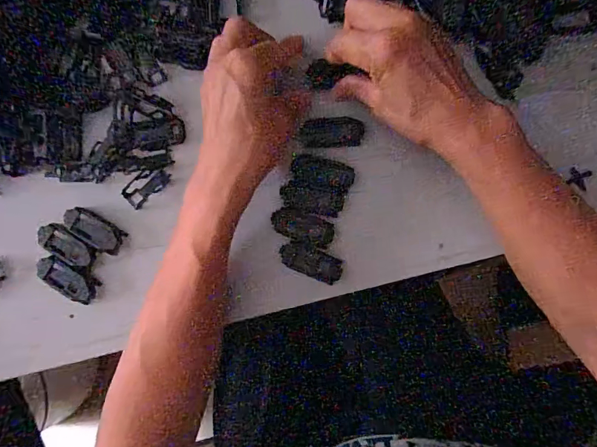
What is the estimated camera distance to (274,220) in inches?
12.55

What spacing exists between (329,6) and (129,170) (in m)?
0.213

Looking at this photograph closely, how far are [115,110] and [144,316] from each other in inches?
6.92

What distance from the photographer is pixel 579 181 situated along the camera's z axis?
321mm

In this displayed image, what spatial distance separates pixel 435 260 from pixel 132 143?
27.0 centimetres

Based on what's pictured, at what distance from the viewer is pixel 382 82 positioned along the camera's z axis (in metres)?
0.268

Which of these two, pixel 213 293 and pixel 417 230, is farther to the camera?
pixel 417 230

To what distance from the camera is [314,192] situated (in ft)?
1.054

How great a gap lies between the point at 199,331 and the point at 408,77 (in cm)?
21.9

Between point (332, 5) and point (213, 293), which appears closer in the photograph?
point (213, 293)

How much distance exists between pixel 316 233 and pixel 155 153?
151mm

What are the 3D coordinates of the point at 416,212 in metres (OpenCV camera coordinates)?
(0.098, -0.009, 0.330)

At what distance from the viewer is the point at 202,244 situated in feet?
0.860

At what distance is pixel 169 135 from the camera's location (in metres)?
0.338

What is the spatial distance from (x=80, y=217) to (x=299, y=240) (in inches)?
7.06

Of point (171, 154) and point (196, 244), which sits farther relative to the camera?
point (171, 154)

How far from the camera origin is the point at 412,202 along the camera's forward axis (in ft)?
1.080

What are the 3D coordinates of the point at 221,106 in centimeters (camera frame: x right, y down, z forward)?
(-5.2, -7.9, 26.7)

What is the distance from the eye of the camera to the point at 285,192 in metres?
0.320

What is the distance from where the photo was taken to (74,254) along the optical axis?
32.3cm

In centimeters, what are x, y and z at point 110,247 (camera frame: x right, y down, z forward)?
(-15.4, 1.9, 32.8)
